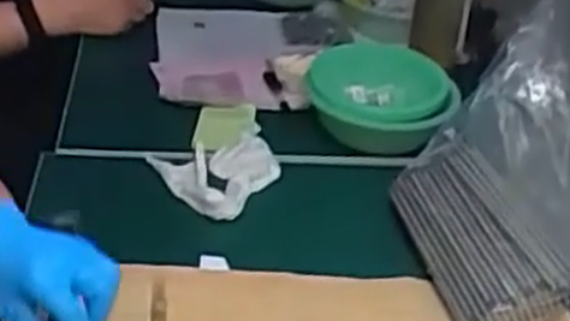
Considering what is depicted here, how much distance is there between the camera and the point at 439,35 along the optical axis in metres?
1.246

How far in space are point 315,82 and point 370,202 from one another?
0.724ft

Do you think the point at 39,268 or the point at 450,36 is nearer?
the point at 39,268

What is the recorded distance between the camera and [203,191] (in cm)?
98.3

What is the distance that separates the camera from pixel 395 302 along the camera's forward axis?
0.893m

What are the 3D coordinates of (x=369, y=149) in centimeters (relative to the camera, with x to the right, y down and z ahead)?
(10.1, -1.3, 110.6)

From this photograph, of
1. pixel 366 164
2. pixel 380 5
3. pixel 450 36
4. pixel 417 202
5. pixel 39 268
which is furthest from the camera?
pixel 380 5

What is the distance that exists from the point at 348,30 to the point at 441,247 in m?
0.517

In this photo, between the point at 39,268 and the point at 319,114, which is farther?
the point at 319,114

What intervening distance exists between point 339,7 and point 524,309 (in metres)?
0.705

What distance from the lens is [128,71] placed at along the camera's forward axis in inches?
48.35

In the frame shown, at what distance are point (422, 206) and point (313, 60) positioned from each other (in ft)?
0.989

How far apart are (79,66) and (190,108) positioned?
0.183 m

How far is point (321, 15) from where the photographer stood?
1420 millimetres

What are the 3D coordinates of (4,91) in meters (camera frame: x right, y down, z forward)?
(-0.374, -0.090, 1.287)

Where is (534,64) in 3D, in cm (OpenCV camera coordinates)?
(26.0, -10.0, 95.9)

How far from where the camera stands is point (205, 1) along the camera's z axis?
1.514m

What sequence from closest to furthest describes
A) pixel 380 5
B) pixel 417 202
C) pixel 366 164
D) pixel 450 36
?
pixel 417 202 < pixel 366 164 < pixel 450 36 < pixel 380 5

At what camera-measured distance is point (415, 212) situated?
0.970 meters

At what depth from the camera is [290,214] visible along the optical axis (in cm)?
100.5

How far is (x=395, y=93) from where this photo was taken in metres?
1.165

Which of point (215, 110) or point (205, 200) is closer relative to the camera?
point (205, 200)

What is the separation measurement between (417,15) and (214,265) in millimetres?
506
